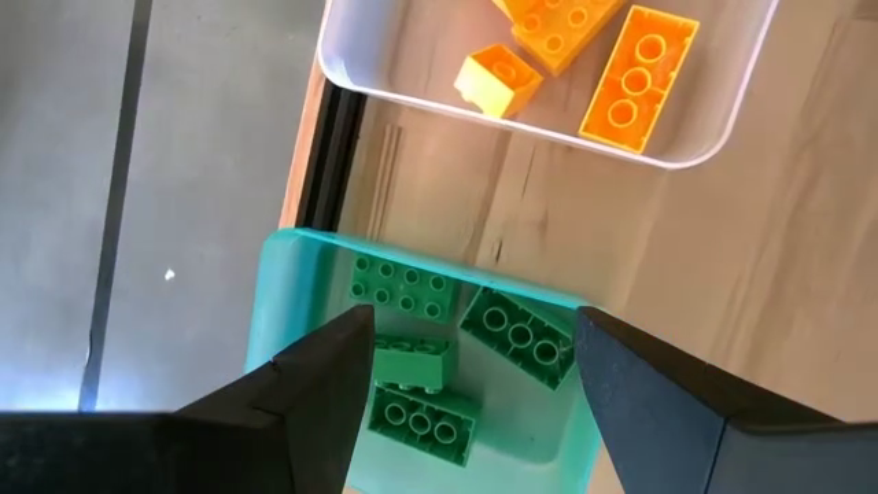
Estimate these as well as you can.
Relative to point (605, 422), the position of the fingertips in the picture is higher.
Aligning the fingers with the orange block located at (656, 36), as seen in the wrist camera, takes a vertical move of 7.9 centimeters up.
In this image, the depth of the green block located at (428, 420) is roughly 26.1 centimeters.
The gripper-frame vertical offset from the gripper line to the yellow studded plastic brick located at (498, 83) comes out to 5.8 centimeters up.
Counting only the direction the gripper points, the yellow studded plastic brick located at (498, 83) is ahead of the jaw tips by 13.9 centimeters.
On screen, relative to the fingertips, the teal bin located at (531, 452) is lower.
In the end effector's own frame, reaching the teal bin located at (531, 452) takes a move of 4.4 centimeters right, 15.1 centimeters down and 11.4 centimeters forward.
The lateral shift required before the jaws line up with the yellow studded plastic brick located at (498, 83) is 1.8 centimeters right.
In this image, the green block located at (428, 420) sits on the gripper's left.
